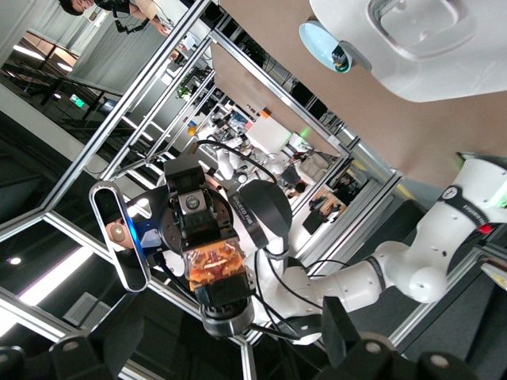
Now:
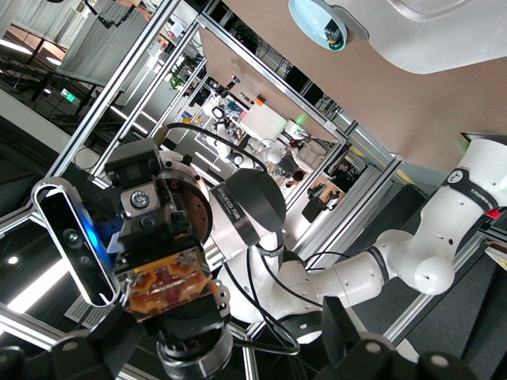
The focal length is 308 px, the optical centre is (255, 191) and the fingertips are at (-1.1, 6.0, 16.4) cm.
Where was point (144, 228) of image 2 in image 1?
[194, 223]
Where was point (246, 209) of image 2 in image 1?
[258, 215]
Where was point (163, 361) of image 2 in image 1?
[205, 319]
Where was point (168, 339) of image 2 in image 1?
[211, 302]
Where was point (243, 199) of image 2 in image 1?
[255, 206]
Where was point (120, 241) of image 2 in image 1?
[182, 231]
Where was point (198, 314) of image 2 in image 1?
[236, 285]
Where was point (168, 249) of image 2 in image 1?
[217, 237]
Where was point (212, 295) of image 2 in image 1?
[245, 273]
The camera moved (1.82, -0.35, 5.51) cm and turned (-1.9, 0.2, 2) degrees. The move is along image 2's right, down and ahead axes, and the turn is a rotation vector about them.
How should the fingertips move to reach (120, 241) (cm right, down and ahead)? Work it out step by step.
Match in image 1: (182, 231)
Lens distortion: small
With the camera's turn undone = (182, 231) rotated by (1.9, -0.2, -2) degrees = (182, 223)
Shift in x = 182 - 120 = 62 px
Pixels from centre = 182 - 255 = -73 px
Depth = (focal length * move right - pixels from centre * move ahead) / shift = (308 * 1.82 - (-73) * 5.51) / 62 = (560.56 - (-402.23)) / 62 = 962.79 / 62 = 15.5 cm
Right of the camera = (x - centre x) * depth / focal length = (120 - 255) * 15.5 / 308 = -6.8 cm
Down from the camera = (y - centre y) * depth / focal length = (241 - 191) * 15.5 / 308 = 2.5 cm
From the fingertips = (right, down, depth) - fingertips = (-6.8, 2.5, 15.5) - (-1.1, 6.0, 16.4) = (-5.7, -3.5, -0.9) cm
Between the fingers? no
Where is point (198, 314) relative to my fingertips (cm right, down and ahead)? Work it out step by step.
Match in image 1: (236, 285)
Lens distortion: small
With the camera's turn undone = (236, 285) rotated by (1.9, -0.2, -2) degrees = (238, 275)
Shift in x = 238 - 198 = 40 px
Pixels from centre = 238 - 255 = -17 px
Depth = (focal length * move right - pixels from centre * move ahead) / shift = (308 * 1.82 - (-17) * 5.51) / 40 = (560.56 - (-93.67)) / 40 = 654.23 / 40 = 16.4 cm
Right of the camera = (x - centre x) * depth / focal length = (198 - 255) * 16.4 / 308 = -3.0 cm
Down from the camera = (y - centre y) * depth / focal length = (314 - 191) * 16.4 / 308 = 6.5 cm
From the fingertips = (right, down, depth) - fingertips = (-3.0, 6.5, 16.4) - (-1.1, 6.0, 16.4) = (-1.9, 0.5, 0.0) cm
Between the fingers? yes
